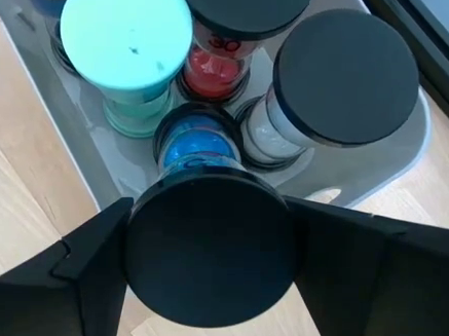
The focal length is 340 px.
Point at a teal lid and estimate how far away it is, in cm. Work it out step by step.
Position in the image: (126, 16)
Edge pixels: (61, 31), (191, 31)
Size in the image = 191 - 61 = 130 px
Physical size ~ 4.4 cm
Distance = focal length * physical size / size in the image = 340 * 4.4 / 130 = 11.5 cm
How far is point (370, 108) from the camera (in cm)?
10.7
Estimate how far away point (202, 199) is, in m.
0.085
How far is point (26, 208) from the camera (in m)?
0.200
